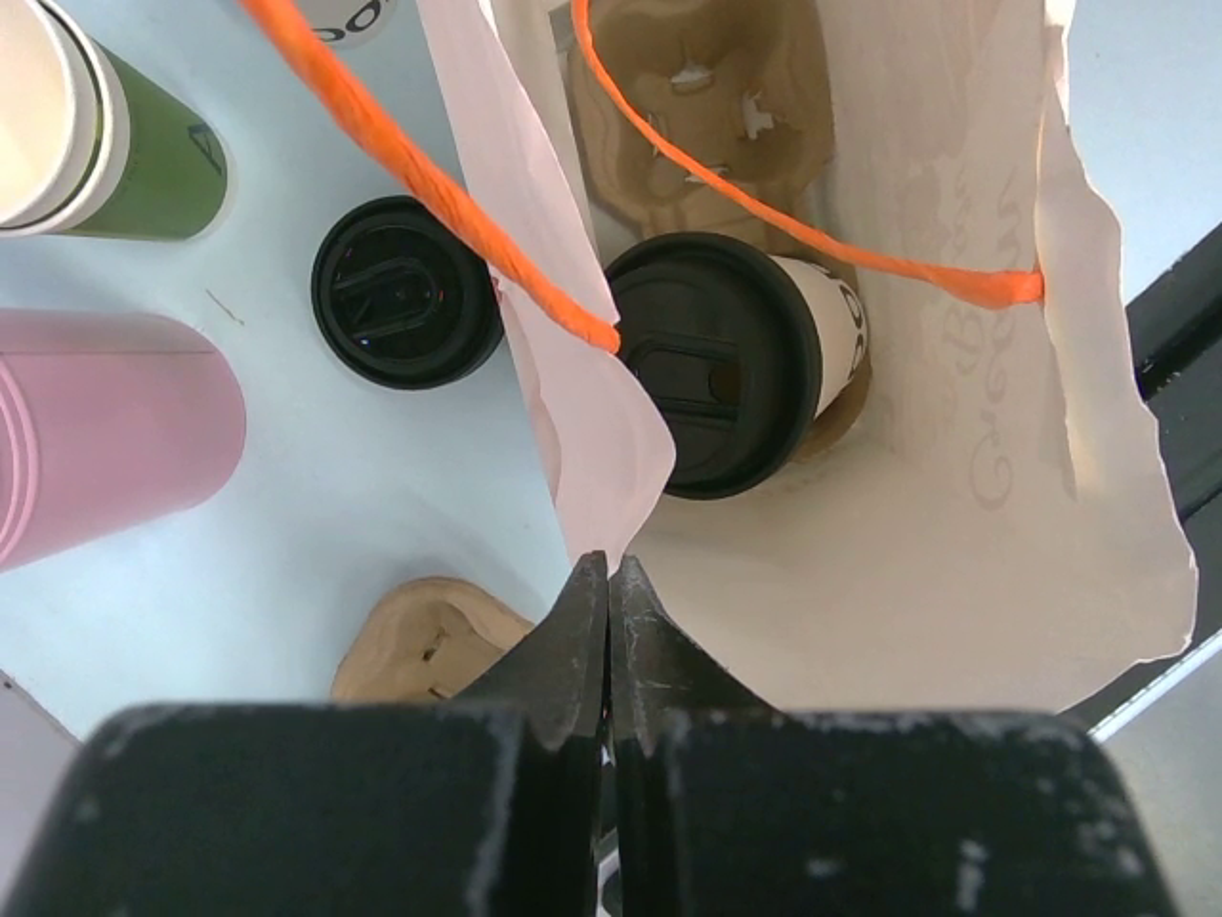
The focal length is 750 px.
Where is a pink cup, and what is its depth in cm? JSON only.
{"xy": [121, 405], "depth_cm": 30.3}
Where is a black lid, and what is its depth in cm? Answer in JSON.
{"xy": [405, 300], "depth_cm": 34.2}
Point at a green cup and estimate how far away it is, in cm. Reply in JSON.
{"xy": [146, 153], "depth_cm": 29.3}
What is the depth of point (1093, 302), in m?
0.152
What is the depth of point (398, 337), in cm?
34.5
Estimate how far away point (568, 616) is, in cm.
10.6
